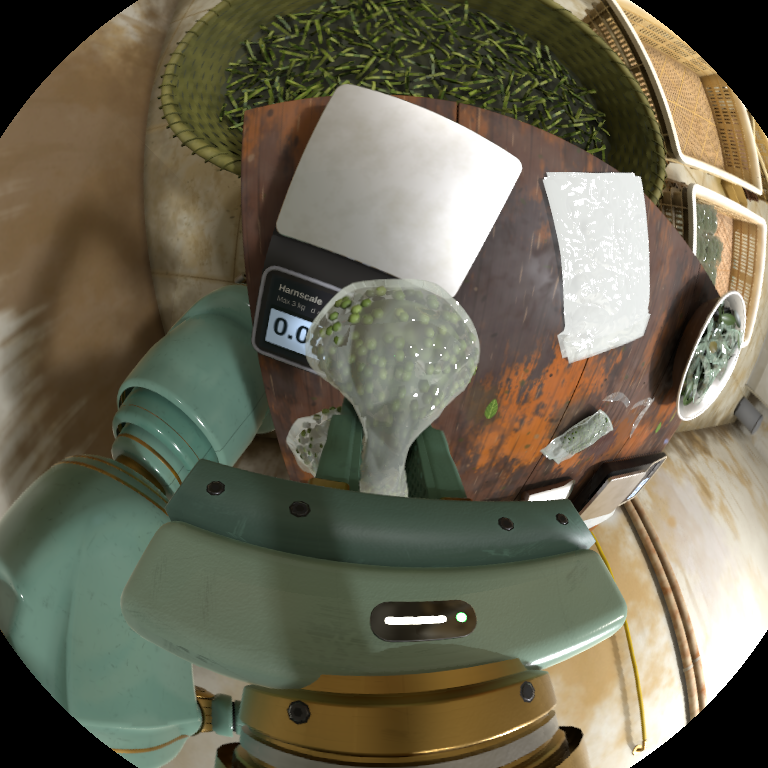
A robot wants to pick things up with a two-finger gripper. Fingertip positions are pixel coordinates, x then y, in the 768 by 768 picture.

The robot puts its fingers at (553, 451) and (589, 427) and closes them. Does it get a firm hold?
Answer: No

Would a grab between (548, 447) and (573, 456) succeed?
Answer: No

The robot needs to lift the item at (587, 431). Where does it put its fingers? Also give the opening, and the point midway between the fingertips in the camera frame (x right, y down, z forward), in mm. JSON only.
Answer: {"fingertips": [[571, 422], [609, 415]], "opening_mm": 88, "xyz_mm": [348, 59, 367]}

